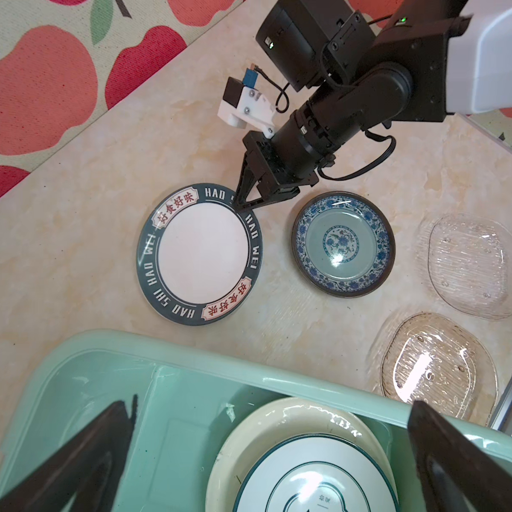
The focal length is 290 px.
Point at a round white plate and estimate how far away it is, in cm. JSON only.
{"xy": [316, 473], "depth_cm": 30.5}
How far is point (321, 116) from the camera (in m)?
0.231
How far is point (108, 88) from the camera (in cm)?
46.5
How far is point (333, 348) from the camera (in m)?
0.382
